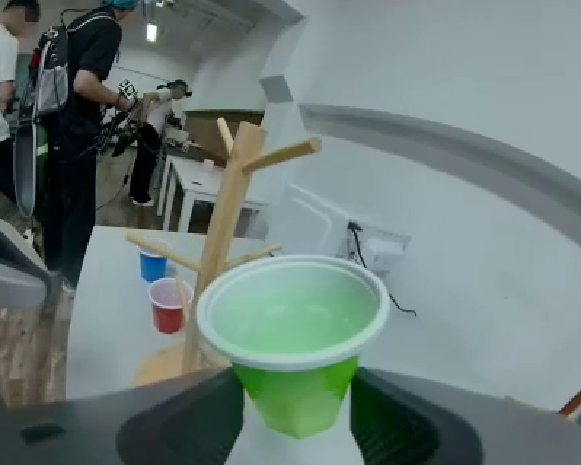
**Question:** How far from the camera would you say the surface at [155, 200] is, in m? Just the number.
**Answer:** 2.558

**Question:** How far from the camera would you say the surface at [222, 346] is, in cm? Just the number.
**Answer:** 7.1

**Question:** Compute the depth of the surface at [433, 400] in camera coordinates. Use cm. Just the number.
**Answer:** 5.6

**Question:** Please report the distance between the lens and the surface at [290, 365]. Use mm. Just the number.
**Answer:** 65

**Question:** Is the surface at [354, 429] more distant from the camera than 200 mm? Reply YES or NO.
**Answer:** NO.

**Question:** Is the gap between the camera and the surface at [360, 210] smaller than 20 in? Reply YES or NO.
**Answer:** NO.

